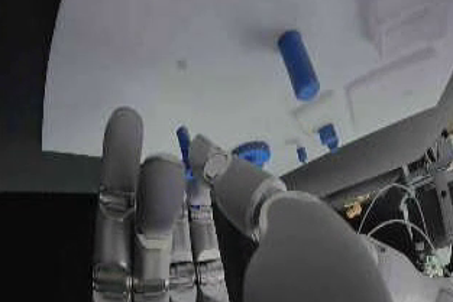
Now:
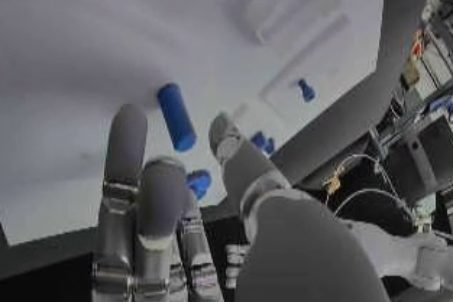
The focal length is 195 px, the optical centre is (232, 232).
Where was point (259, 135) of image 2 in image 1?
[330, 127]
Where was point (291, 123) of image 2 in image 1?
[356, 128]
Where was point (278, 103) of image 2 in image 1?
[357, 102]
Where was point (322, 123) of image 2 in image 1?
[376, 139]
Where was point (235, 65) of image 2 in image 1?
[343, 49]
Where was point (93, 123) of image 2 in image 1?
[207, 34]
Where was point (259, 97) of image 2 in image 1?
[345, 89]
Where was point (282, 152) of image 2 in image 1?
[334, 155]
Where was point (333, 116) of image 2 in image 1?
[387, 136]
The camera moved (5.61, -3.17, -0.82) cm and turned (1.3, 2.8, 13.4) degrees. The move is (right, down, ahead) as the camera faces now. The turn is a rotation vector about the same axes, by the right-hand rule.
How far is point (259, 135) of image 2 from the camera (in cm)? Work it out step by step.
In image 1: (330, 127)
Lens distortion: too large to triangulate
Estimated depth ≈ 23.9 cm
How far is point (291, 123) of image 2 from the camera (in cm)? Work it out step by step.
In image 1: (356, 128)
Lens distortion: too large to triangulate
Estimated depth ≈ 27.5 cm
